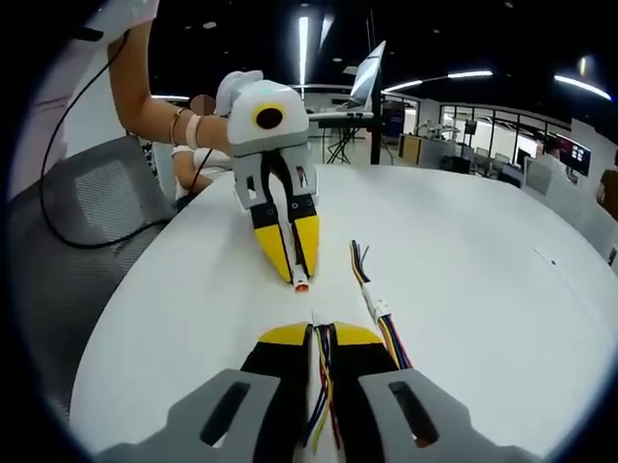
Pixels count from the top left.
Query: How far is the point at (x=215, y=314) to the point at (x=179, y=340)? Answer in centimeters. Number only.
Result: 3.7
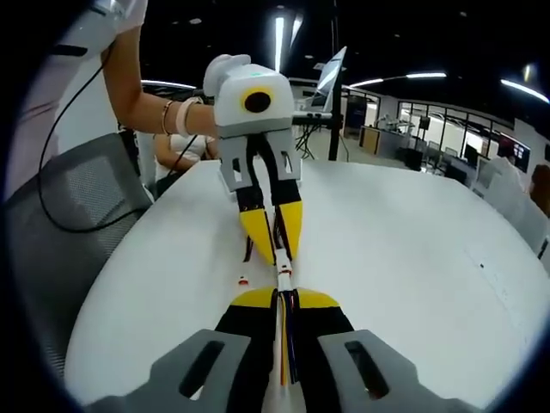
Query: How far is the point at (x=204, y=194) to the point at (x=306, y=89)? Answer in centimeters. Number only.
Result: 627.5
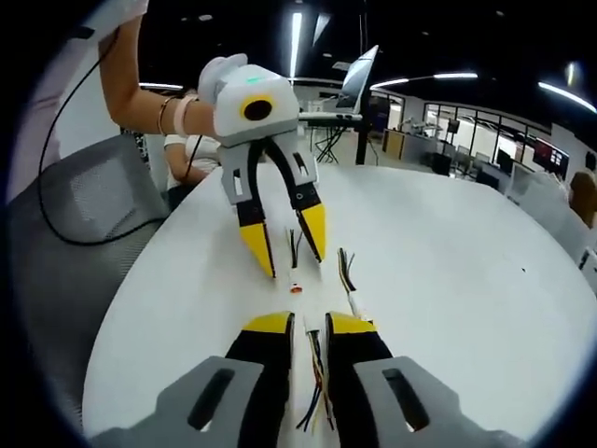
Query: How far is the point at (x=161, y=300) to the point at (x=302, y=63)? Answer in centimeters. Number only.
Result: 590.1
